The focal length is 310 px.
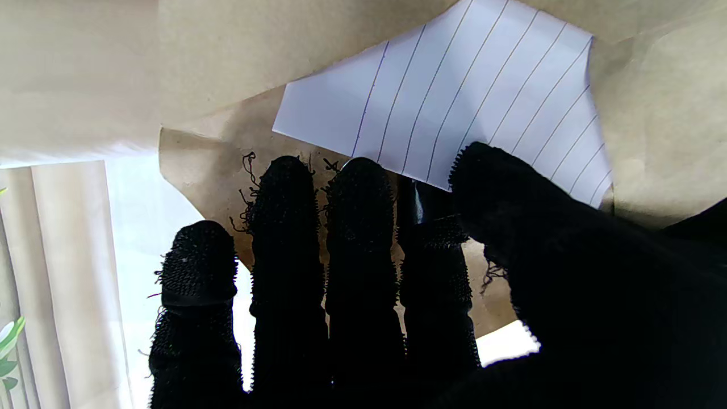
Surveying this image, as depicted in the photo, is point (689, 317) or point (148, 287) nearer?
point (689, 317)

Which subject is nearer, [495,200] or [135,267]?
[495,200]

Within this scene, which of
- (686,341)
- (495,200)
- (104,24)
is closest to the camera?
(686,341)

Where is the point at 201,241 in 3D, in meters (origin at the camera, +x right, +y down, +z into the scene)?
(-0.048, 0.011, 0.095)

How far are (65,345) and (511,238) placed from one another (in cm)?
60.5

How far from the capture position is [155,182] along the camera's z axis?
0.449 meters

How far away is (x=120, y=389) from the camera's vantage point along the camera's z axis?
18.10 inches

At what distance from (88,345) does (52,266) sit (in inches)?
4.82

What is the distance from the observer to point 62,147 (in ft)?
1.309

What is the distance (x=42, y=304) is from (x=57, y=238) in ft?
0.309

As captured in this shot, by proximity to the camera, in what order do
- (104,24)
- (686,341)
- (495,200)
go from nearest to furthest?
(686,341)
(495,200)
(104,24)

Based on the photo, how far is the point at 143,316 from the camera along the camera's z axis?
0.456 meters

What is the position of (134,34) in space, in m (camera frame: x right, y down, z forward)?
(-0.298, -0.227, 0.410)

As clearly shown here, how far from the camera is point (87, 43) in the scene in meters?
0.393

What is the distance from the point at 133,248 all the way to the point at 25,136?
0.188m

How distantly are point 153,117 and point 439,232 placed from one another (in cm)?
46.8

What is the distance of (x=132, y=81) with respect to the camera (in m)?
0.416

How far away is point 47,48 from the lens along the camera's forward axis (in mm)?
380

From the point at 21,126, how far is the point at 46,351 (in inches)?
12.05

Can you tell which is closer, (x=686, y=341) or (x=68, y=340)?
(x=686, y=341)

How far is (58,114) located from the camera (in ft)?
1.290

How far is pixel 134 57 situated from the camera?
0.413 meters

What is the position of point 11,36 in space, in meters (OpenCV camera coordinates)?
(-0.423, -0.204, 0.367)
